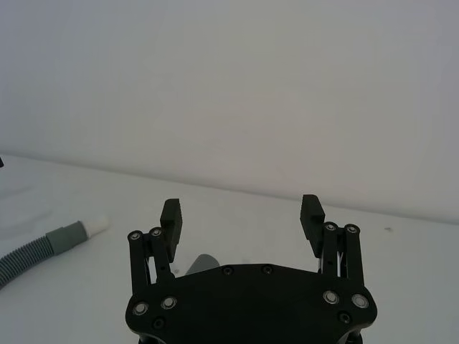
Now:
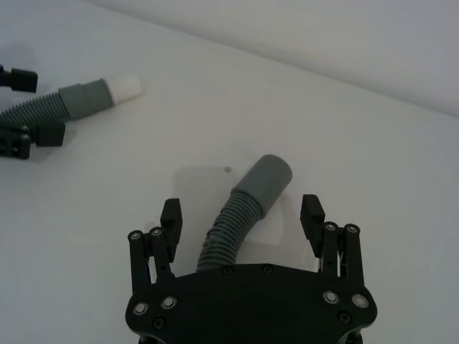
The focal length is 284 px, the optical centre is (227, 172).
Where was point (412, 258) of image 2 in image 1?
hidden
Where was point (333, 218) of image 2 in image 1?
hidden
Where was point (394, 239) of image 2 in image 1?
hidden
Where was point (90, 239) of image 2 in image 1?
out of view
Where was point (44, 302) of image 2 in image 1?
out of view
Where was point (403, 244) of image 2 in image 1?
hidden
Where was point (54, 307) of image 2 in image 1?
out of view
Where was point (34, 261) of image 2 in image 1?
out of view
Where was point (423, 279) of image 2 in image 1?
hidden
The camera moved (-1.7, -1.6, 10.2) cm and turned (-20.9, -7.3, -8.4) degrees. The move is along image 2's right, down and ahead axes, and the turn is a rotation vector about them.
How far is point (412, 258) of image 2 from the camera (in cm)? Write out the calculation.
In image 1: hidden, so can't triangulate
Depth ≈ 22.5 cm
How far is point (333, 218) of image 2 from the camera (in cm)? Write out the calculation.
In image 1: hidden, so can't triangulate
Depth ≈ 23.3 cm
